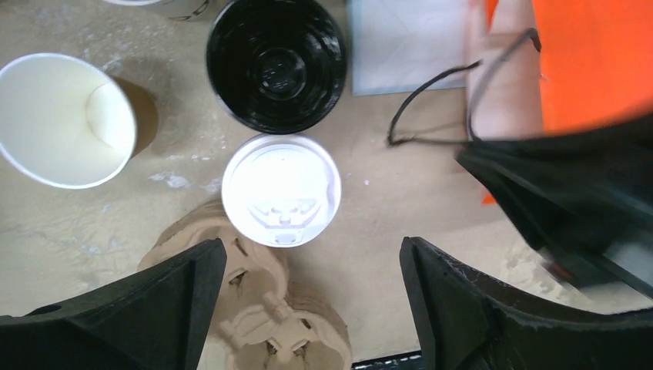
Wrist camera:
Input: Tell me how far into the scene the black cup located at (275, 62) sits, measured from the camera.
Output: Approximately 11.3 inches.
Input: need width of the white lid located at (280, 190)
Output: 3.4 inches, roughly.
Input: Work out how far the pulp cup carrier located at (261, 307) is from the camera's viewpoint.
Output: It's roughly 11.2 inches from the lens.
